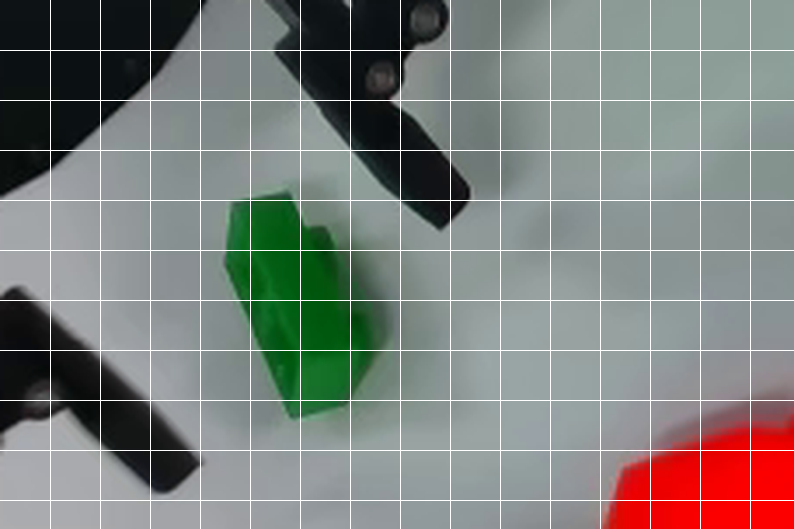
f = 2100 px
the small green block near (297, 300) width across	1.6 centimetres
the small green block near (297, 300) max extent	3.5 centimetres
